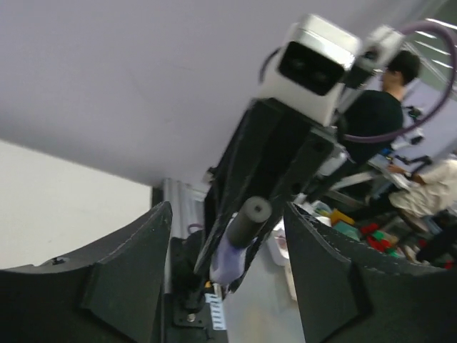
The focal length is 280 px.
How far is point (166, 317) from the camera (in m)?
0.504
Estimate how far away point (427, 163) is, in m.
2.783
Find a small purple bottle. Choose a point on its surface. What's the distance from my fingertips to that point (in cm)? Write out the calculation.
Where the fingertips would meet: pixel (226, 208), depth ≈ 14.9 cm
Small purple bottle: pixel (227, 264), depth ≈ 17.0 cm
Ahead = object depth − fingertip depth = 17.0 − 14.9 = 2.1 cm
Right of the fingertips ≈ 0.0 cm
Down from the fingertips ≈ 3.6 cm
Straight-line distance = √(ahead² + right² + down²) = √(2.1² + 0.0² + 3.6²) = 4.2 cm
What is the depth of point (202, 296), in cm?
56.7
